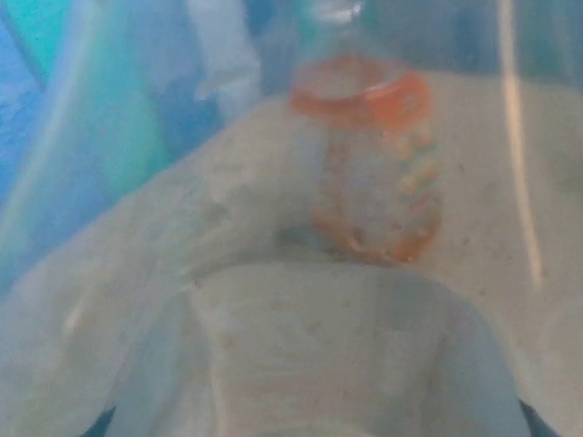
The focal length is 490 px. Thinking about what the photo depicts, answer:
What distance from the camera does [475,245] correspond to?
20.22 inches

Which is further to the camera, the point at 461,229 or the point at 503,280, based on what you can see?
the point at 461,229

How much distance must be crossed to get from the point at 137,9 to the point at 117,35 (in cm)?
4.9

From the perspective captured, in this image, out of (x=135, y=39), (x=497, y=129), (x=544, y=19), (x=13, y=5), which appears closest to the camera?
(x=13, y=5)

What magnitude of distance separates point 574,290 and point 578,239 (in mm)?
72

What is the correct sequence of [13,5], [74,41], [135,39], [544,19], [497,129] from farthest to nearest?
[135,39] > [497,129] > [544,19] > [74,41] > [13,5]

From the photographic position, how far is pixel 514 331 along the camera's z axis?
16.74 inches

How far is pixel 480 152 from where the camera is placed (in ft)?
2.025

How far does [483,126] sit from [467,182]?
0.381ft

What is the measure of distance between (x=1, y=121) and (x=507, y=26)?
1.789 feet

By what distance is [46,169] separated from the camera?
0.513 meters

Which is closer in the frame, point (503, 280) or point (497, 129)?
point (503, 280)

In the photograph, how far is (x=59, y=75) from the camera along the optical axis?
0.499 m

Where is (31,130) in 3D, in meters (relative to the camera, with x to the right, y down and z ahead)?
(-0.259, -0.088, 0.493)

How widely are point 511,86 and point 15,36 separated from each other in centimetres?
63.6

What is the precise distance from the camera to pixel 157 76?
733mm

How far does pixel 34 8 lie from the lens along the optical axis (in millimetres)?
467

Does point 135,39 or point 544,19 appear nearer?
point 544,19

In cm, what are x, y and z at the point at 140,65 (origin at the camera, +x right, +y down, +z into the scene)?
(-22.5, -22.8, 72.5)

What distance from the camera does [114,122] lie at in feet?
2.368

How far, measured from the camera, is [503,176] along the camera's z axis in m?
0.582

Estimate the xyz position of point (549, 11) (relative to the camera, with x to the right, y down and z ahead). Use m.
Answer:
(0.301, -0.241, 0.538)

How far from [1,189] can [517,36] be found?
573mm
